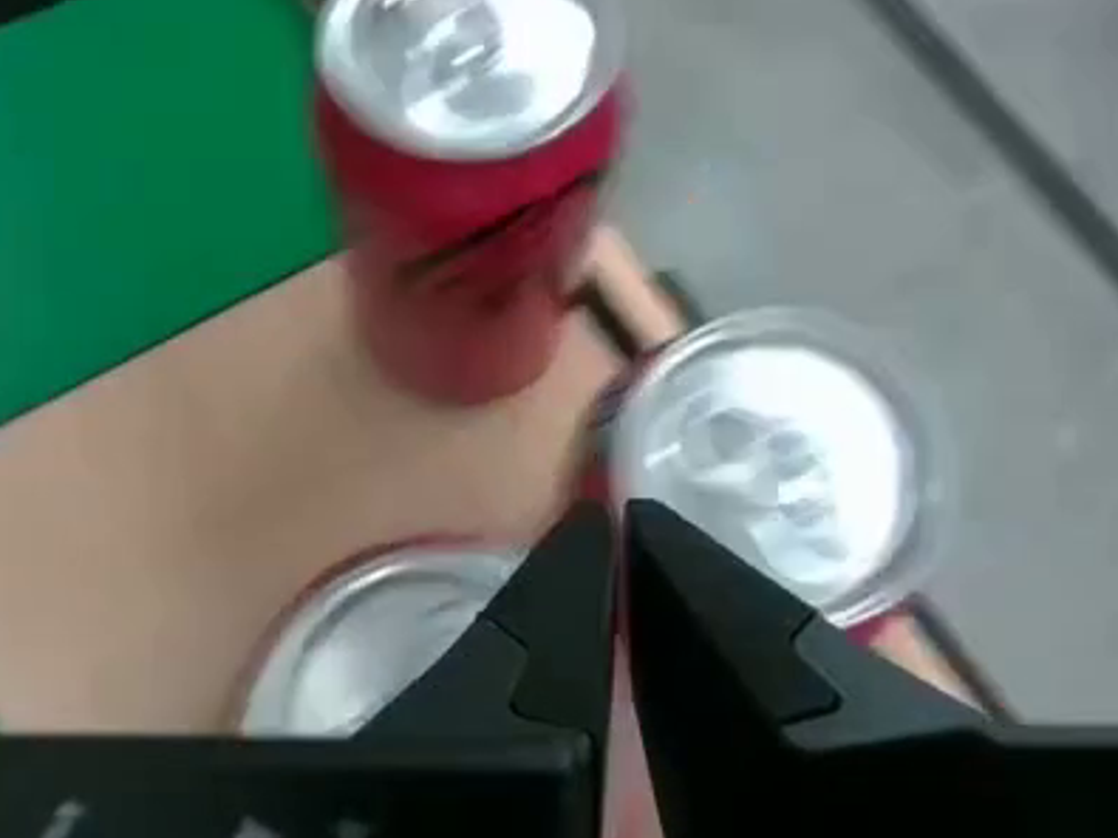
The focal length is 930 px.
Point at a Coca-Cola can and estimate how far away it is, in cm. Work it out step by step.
Position in the image: (757, 426)
Endpoints: (629, 367), (932, 520)
Apparent size = sqrt((932 - 629)^2 + (520 - 367)^2) = 339 px
Real size: about 5.5 cm
Distance from the camera = focal length * real size / apparent size = 930 * 5.5 / 339 = 15.1 cm
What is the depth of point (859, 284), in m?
1.333
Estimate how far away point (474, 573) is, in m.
0.139
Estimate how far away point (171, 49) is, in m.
0.366
